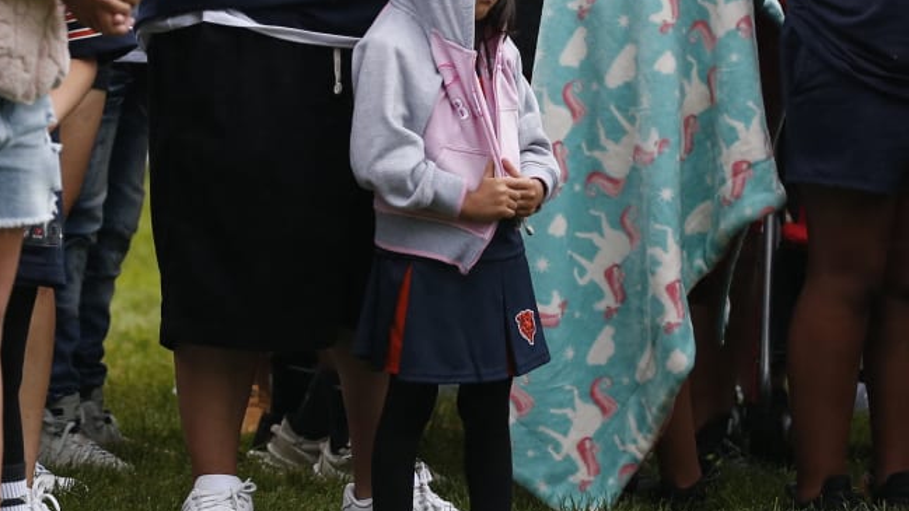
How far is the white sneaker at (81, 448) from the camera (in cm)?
1239.1
